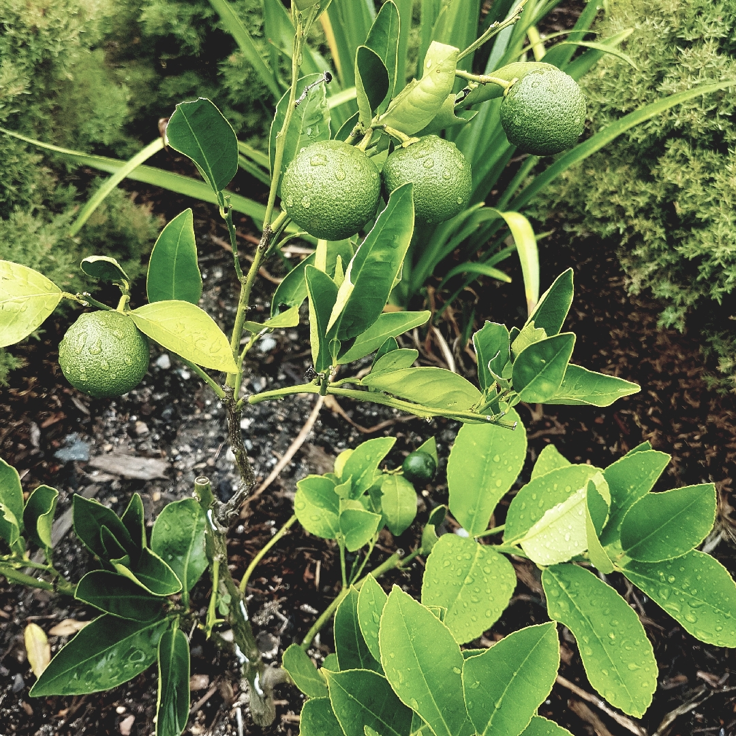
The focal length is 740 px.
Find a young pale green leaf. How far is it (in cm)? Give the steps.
Pixel: (604, 636)
Edge pixels: (558, 564), (647, 707)
Span in the image = √((647 − 558)² + (707 − 564)²) = 168 px
Physical span ≈ 8.9 cm
Distance = focal length × physical span / span in the image = 740 × 8.9 / 168 = 39.2 cm
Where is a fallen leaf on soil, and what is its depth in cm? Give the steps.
Pixel: (37, 649)
Edge pixels: (33, 623), (39, 677)
Span in the image = √((39 − 33)² + (677 − 623)²) = 54 px
Physical span ≈ 3.7 cm
Distance = focal length × physical span / span in the image = 740 × 3.7 / 54 = 50.7 cm
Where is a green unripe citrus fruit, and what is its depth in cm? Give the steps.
Pixel: (331, 190)
Edge pixels: (285, 208), (377, 171)
Span in the image = √((377 − 285)² + (208 − 171)²) = 99 px
Physical span ≈ 4.2 cm
Distance = focal length × physical span / span in the image = 740 × 4.2 / 99 = 31.4 cm
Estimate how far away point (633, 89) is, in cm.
68.6
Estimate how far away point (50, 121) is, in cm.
62.6
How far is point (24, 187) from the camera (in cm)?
60.8
